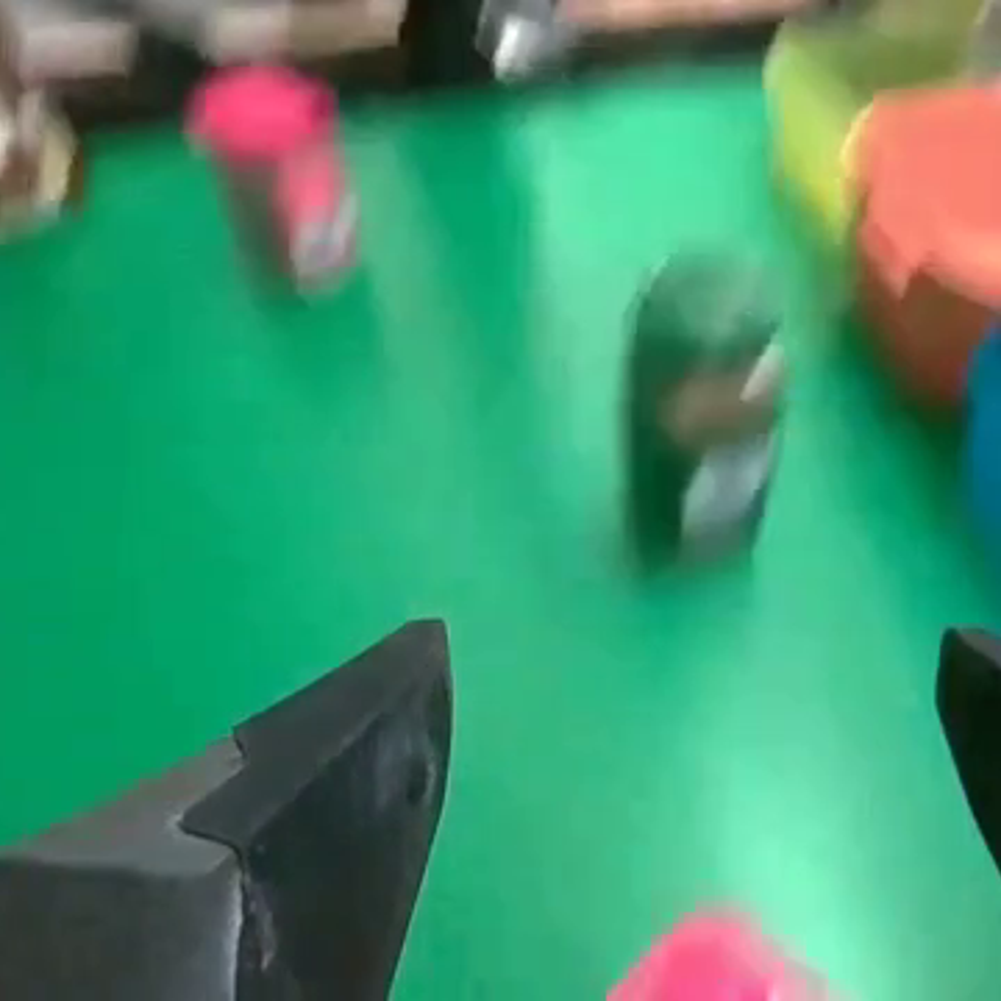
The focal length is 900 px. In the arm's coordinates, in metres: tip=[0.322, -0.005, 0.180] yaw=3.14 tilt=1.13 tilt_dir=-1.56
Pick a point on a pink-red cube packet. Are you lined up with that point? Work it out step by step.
Pink-red cube packet: at (713, 960)
Where the gripper would land if it went straight down: (692, 945)
Error right in the picture ≈ 0.004 m
Error up in the picture ≈ -0.003 m
Picture right, in the arm's axes = (cos(yaw), sin(yaw)) = (cos(3.14), sin(3.14)) = (-1.000, 0.002)
Picture up, in the arm's axes = (-sin(yaw), cos(yaw)) = (-0.002, -1.000)
Move = error right × picture right + error up × picture up = 0.004 × (-1.000, 0.002) + (-0.003) × (-0.002, -1.000) = (-0.004, 0.003) m
Target = tip + move = (0.322, -0.005) + (-0.004, 0.003) = (0.318, -0.002) m
Length of the move = √((-0.004)² + 0.003²) = 0.005 m
Lined up (within 0.02 m)? 0.005 < 0.02, so yes
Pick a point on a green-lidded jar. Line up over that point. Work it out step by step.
Green-lidded jar: at (707, 365)
Where the gripper would land if it went straight down: (692, 945)
Error right in the picture ≈ 0.013 m
Error up in the picture ≈ 0.157 m
Picture right, in the arm's axes = (cos(yaw), sin(yaw)) = (cos(3.14), sin(3.14)) = (-1.000, 0.002)
Picture up, in the arm's axes = (-sin(yaw), cos(yaw)) = (-0.002, -1.000)
Move = error right × picture right + error up × picture up = 0.013 × (-1.000, 0.002) + 0.157 × (-0.002, -1.000) = (-0.013, -0.157) m
Target = tip + move = (0.322, -0.005) + (-0.013, -0.157) = (0.309, -0.162) m
Length of the move = √((-0.013)² + (-0.157)²) = 0.158 m
Lined up before moving (within 0.02 m)? 0.158 ≥ 0.02, so no
